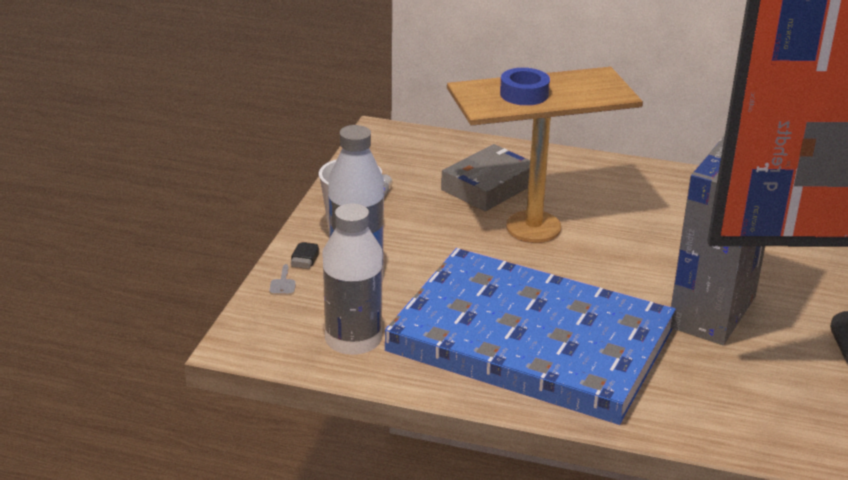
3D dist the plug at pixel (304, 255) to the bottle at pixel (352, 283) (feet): 0.6
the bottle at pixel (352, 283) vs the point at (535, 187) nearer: bottle at pixel (352, 283)
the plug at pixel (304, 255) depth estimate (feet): 4.4
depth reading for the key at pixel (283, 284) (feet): 4.3
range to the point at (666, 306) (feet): 4.1
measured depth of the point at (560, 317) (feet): 4.0
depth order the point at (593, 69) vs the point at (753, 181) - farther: point at (593, 69)
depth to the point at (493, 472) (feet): 6.7
